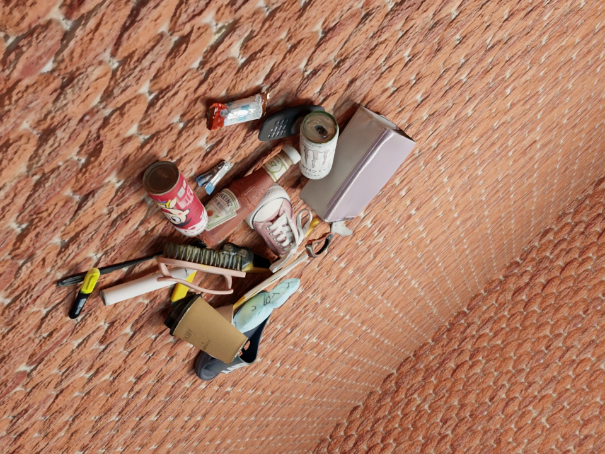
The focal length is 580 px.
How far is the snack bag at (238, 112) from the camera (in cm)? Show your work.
Edges: (206, 117), (266, 104)
Physical size across the line of sight ≈ 8.4 cm
Size in the image = √((266 - 206)² + (117 - 104)²) = 61 px
Distance = focal length × physical size / size in the image = 580 × 8.4 / 61 = 79.9 cm
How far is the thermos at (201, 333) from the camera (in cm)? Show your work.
Edges: (172, 303), (233, 359)
Physical size across the line of sight ≈ 15.3 cm
Size in the image = √((233 - 172)² + (359 - 303)²) = 83 px
Distance = focal length × physical size / size in the image = 580 × 15.3 / 83 = 106.9 cm
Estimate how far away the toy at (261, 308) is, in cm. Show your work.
Edges: (238, 330), (298, 278)
Physical size across the line of sight ≈ 16.1 cm
Size in the image = √((298 - 238)² + (330 - 278)²) = 79 px
Distance = focal length × physical size / size in the image = 580 × 16.1 / 79 = 118.2 cm
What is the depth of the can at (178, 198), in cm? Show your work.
Edges: (151, 164), (199, 234)
Physical size across the line of sight ≈ 12.1 cm
Size in the image = √((199 - 151)² + (234 - 164)²) = 85 px
Distance = focal length × physical size / size in the image = 580 × 12.1 / 85 = 82.6 cm
